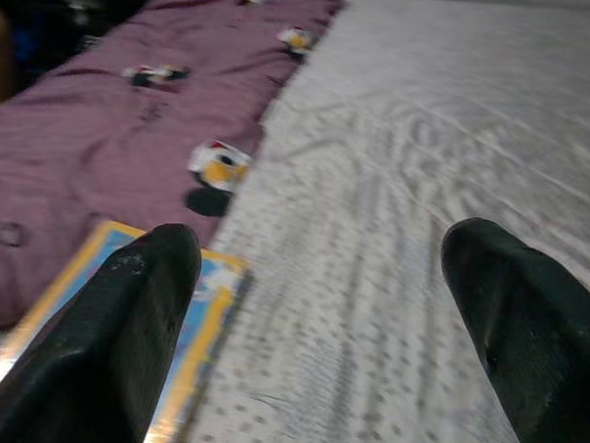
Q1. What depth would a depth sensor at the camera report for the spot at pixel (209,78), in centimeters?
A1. 72.3

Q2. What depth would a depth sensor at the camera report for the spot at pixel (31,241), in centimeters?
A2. 39.0

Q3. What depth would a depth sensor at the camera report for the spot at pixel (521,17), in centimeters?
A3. 105.5

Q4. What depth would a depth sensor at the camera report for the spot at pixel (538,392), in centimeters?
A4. 6.7

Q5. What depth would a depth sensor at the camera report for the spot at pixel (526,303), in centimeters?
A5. 6.9

